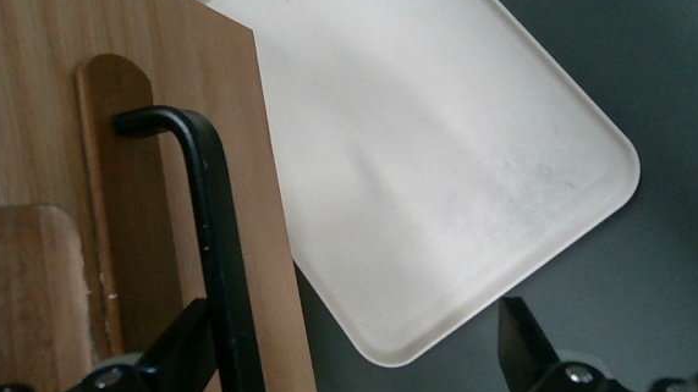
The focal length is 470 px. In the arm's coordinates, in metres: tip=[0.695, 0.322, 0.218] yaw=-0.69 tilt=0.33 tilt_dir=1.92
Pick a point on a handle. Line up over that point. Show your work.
Handle: at (215, 230)
Where the gripper would land: (456, 219)
Offset right in the image ~ -0.029 m
Offset up in the image ~ 0.029 m, ignoring height (the point only appears below the landing spot because of the viewpoint)
Image right, in the arm's axes = (cos(yaw), sin(yaw)) = (cos(-0.69), sin(-0.69)) = (0.771, -0.637)
Image up, in the arm's axes = (-sin(yaw), cos(yaw)) = (0.637, 0.771)
Move = offset right * image right + offset up * image up = -0.029 * (0.771, -0.637) + 0.029 * (0.637, 0.771) = (-0.004, 0.041) m
New position = tip + move = (0.695, 0.322) + (-0.004, 0.041) = (0.691, 0.363) m
Distance to move = sqrt((-0.004)**2 + 0.041**2) = 0.041 m
Lined up before moving (within 0.02 m)? 0.041 >= 0.02, so no
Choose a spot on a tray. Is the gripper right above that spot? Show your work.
Tray: at (415, 119)
Where the gripper would land: (456, 219)
Offset right in the image ~ -0.031 m
Offset up in the image ~ 0.080 m
Image right, in the arm's axes = (cos(yaw), sin(yaw)) = (cos(-0.69), sin(-0.69)) = (0.771, -0.637)
Image up, in the arm's axes = (-sin(yaw), cos(yaw)) = (0.637, 0.771)
Move = offset right * image right + offset up * image up = -0.031 * (0.771, -0.637) + 0.080 * (0.637, 0.771) = (0.027, 0.081) m
New position = tip + move = (0.695, 0.322) + (0.027, 0.081) = (0.722, 0.403) m
Distance to move = sqrt(0.027**2 + 0.081**2) = 0.085 m
Lined up (within 0.02 m)? 0.085 >= 0.02, so no
